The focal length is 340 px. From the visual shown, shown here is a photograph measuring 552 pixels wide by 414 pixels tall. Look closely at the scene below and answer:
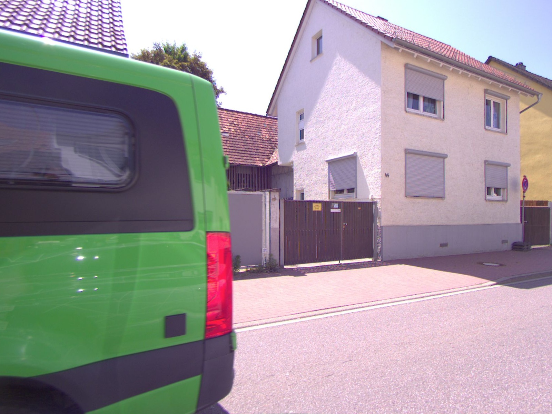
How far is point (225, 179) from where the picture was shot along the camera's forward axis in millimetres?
2030

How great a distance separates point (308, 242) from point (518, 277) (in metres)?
5.33

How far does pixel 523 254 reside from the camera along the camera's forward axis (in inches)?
452

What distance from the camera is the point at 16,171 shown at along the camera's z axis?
1515mm

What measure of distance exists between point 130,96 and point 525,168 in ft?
76.2

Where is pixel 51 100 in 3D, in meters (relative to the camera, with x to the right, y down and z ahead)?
(-1.03, -0.47, 1.62)

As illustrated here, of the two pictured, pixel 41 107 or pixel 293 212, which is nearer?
pixel 41 107

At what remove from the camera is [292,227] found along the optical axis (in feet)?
7.03

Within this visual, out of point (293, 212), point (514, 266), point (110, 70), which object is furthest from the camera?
point (514, 266)

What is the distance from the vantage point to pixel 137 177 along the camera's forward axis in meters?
1.84

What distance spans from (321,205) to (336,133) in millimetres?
3962

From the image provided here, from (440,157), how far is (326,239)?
5586 mm

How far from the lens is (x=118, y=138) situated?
1847 millimetres

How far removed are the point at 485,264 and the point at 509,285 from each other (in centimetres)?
236

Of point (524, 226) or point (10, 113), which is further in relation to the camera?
point (524, 226)

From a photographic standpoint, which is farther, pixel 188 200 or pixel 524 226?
pixel 524 226

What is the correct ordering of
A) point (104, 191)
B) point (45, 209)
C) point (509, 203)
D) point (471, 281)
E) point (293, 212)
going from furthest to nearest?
point (509, 203), point (471, 281), point (293, 212), point (104, 191), point (45, 209)

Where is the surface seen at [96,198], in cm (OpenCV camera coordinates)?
(-86, -4, 168)

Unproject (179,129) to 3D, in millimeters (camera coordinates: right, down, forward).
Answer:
(-557, -431, 2004)

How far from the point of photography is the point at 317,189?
44.3ft

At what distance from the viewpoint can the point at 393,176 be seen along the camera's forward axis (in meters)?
10.9

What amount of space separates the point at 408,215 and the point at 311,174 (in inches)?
170

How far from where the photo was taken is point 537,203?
15784 millimetres
